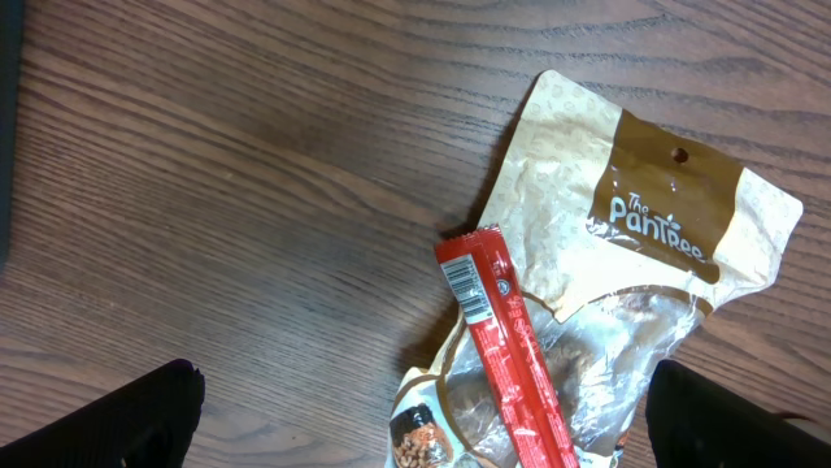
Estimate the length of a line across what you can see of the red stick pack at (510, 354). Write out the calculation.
True size ~ 2.7 cm
Endpoints: (484, 365), (536, 344)
Size in pixels = sqrt((536 - 484)**2 + (365 - 344)**2) = 56 px
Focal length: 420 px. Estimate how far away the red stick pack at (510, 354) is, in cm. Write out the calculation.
Depth = focal length * true size / size in pixels = 420 * 2.7 / 56 = 20.2 cm
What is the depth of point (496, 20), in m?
0.189
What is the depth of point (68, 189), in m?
0.211
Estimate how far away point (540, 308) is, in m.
0.208
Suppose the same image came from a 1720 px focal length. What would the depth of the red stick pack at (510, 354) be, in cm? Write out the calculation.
Depth = focal length * true size / size in pixels = 1720 * 2.7 / 56 = 82.9 cm
